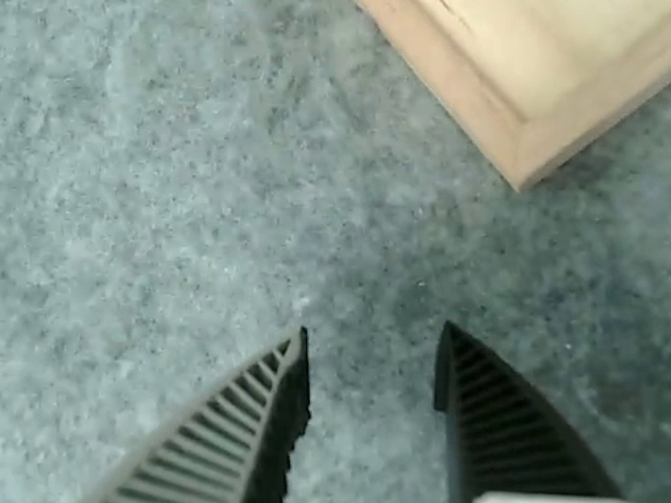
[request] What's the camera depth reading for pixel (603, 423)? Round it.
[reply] 13 cm
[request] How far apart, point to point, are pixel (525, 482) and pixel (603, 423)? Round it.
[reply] 6 cm
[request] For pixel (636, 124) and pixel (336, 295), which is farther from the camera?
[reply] pixel (336, 295)
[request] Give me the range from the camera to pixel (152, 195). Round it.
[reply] 18 cm
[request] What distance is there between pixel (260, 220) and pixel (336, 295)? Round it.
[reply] 3 cm
